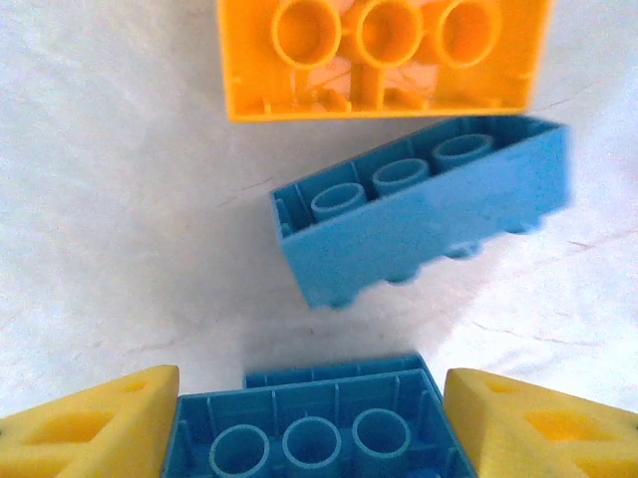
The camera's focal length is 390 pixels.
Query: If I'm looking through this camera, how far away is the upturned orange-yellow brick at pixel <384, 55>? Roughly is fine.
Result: 8cm
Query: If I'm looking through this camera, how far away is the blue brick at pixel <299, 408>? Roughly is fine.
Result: 9cm
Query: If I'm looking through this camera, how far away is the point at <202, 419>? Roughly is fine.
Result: 9cm
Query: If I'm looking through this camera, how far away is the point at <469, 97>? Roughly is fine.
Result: 9cm
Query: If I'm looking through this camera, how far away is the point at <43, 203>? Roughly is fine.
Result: 10cm
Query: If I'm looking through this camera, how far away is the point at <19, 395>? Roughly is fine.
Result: 12cm
